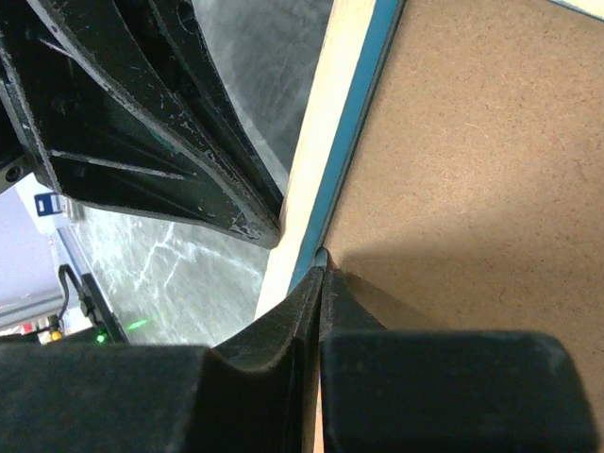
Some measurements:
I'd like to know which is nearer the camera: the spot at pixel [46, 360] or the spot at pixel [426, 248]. the spot at pixel [46, 360]
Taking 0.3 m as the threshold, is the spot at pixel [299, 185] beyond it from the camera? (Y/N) N
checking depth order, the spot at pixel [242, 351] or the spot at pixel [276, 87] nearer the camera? the spot at pixel [242, 351]
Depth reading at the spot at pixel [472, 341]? 0.033 m
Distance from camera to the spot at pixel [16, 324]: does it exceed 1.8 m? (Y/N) N
